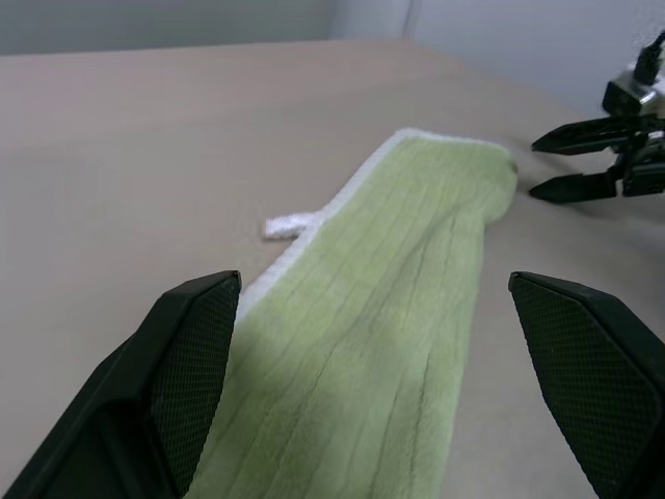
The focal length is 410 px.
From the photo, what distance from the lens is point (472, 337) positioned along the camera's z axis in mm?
215

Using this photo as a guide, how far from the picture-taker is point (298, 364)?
18.0 cm

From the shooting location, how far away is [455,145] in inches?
15.72

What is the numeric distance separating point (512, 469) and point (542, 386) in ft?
0.331

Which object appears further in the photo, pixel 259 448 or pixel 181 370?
pixel 259 448

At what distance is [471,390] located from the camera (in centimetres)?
19.2

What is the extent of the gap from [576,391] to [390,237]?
19.2cm

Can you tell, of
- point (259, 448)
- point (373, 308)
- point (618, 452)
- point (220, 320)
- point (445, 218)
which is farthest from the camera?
point (445, 218)

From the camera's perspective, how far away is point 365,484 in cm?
15.0

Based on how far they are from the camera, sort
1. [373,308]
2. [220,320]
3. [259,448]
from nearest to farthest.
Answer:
[220,320] → [259,448] → [373,308]

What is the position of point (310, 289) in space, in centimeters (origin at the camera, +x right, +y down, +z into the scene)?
(-1.2, 2.0, 21.6)

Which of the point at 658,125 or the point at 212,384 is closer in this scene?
the point at 212,384

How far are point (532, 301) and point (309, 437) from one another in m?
0.104

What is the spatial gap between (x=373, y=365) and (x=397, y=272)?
0.222 ft

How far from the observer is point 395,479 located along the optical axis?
0.154 meters

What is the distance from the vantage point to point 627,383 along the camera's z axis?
63 millimetres

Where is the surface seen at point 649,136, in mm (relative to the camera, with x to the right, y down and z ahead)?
(244, -88, 312)

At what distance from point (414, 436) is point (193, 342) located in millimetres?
127

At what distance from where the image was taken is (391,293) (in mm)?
224

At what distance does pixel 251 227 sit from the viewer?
0.251 metres

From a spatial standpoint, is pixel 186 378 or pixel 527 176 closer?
pixel 186 378

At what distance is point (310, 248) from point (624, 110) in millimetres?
277

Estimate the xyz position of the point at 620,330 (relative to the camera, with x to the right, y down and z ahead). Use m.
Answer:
(0.048, 0.013, 0.068)
